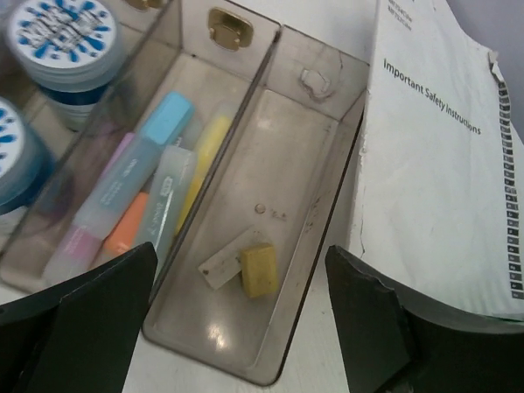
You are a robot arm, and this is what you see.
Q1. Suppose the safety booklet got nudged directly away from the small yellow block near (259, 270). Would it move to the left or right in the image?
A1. Right.

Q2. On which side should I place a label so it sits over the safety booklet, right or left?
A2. Right.

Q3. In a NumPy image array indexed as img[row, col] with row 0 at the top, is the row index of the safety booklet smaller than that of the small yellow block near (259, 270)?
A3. Yes.

